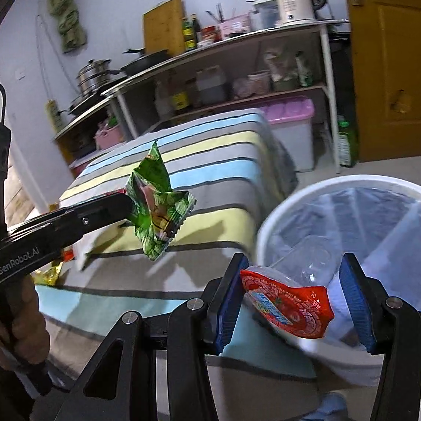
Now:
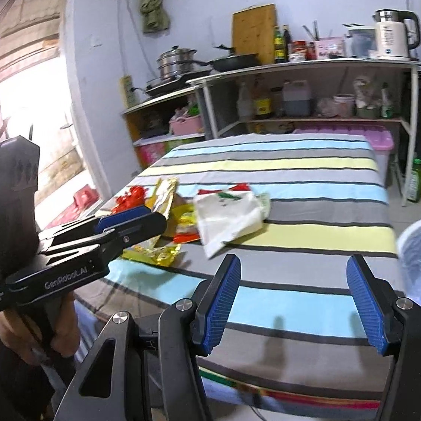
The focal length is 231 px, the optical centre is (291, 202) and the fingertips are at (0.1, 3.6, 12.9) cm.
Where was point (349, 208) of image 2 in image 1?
[200, 193]
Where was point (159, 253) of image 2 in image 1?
[49, 274]
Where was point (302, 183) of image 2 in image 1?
[169, 175]
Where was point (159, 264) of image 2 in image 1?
[50, 284]
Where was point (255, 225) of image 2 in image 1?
[112, 231]
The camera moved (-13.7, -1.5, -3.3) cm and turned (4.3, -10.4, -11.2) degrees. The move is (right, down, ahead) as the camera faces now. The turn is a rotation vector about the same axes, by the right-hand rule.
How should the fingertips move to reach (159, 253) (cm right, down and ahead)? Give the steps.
Match in image 1: (49, 274)
Lens distortion: too large to triangulate
Depth by eye ≈ 24.2 cm
Right of the camera ≈ -16.1 cm
Down from the camera ≈ 6.2 cm
From the fingertips = (right, down, depth) − fingertips = (-16.1, 6.2, 24.2) − (0.1, 3.6, 12.9) = (-16.2, 2.6, 11.3) cm
Between the fingers? no
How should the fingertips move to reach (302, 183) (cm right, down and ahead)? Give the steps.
Match in image 1: (169, 175)
Lens distortion: too large to triangulate
Depth by eye ≈ 38.1 cm
Right of the camera = (x − centre x) × depth / focal length = (302 − 291) × 38.1 / 231 = 1.8 cm
Down from the camera = (y − centre y) × depth / focal length = (183 − 202) × 38.1 / 231 = -3.1 cm
From the fingertips = (right, down, depth) − fingertips = (1.8, -3.1, 38.1) − (0.1, 3.6, 12.9) = (1.7, -6.7, 25.2) cm
Between the fingers? no
